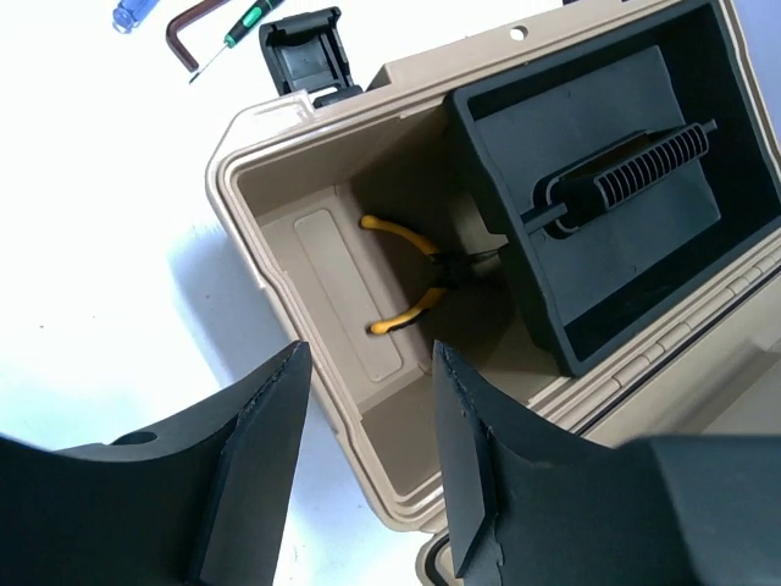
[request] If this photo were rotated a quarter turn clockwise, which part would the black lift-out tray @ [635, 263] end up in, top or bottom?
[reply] bottom
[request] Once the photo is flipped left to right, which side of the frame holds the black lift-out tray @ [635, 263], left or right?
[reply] left
